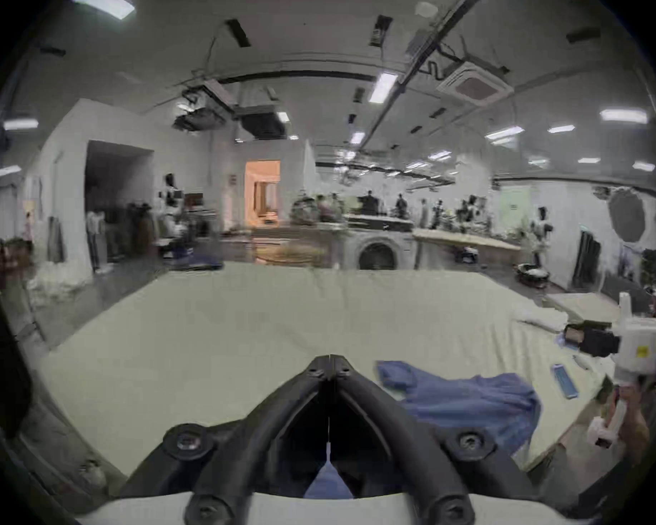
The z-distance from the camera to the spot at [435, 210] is 21 feet.
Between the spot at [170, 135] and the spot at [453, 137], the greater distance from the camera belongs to the spot at [453, 137].
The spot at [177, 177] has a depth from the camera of 13 feet.
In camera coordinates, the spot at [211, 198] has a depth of 18 feet.
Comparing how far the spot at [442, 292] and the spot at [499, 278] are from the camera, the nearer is the spot at [442, 292].
